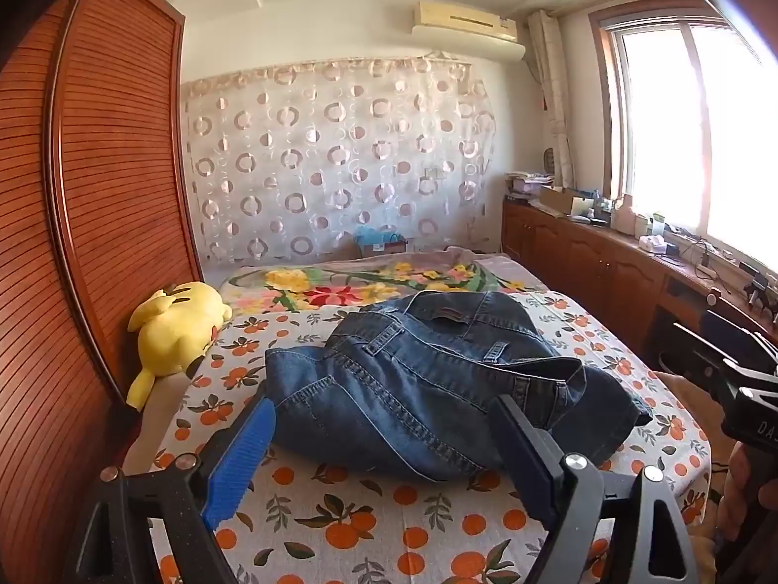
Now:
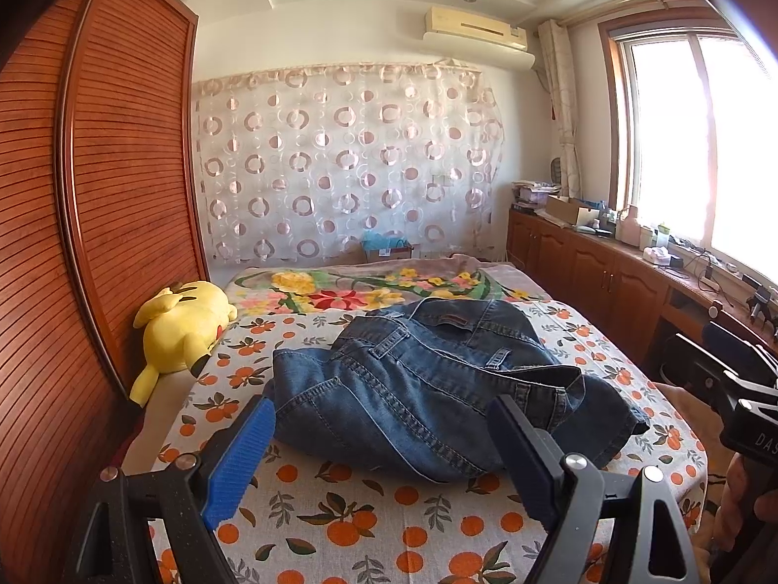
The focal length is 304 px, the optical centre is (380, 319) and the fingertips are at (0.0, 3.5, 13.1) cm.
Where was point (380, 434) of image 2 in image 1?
[376, 434]
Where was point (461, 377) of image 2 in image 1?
[457, 372]
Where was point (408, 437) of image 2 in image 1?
[405, 436]
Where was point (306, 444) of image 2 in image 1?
[300, 446]
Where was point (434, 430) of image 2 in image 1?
[432, 427]
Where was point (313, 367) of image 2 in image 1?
[306, 366]
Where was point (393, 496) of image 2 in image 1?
[392, 496]
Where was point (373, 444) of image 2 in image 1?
[368, 444]
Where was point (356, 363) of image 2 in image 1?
[350, 360]
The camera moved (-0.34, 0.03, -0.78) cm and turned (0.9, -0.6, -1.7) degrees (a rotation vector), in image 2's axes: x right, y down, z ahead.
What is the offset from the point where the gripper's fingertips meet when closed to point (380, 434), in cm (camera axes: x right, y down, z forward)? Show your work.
In image 1: (376, 434)
Lens distortion: small
With the camera's turn undone = (376, 434) rotated by (-0.9, 0.6, 1.7) degrees = (376, 439)
Disparity in y = 439 − 434 = 5 px, too small to triangulate
Estimated depth ≈ 22.8 cm
Right of the camera ≈ 0.0 cm
Down from the camera ≈ 9.1 cm
From the fingertips = (right, down, depth) − fingertips = (0.0, 9.1, 22.8) − (0.0, 3.5, 13.1) = (0.0, 5.6, 9.7) cm
Would closing now pinch that exact spot? no
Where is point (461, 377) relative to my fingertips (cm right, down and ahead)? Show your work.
In image 1: (457, 372)
Lens distortion: small
With the camera's turn undone = (457, 372) rotated by (-0.9, 0.6, 1.7) degrees = (459, 379)
Disparity in x = 459 − 461 = -2 px, too small to triangulate
Estimated depth ≈ 28.2 cm
Right of the camera ≈ 7.7 cm
Down from the camera ≈ 5.6 cm
From the fingertips = (right, down, depth) − fingertips = (7.7, 5.6, 28.2) − (0.0, 3.5, 13.1) = (7.7, 2.1, 15.1) cm
Would closing now pinch that exact spot? no
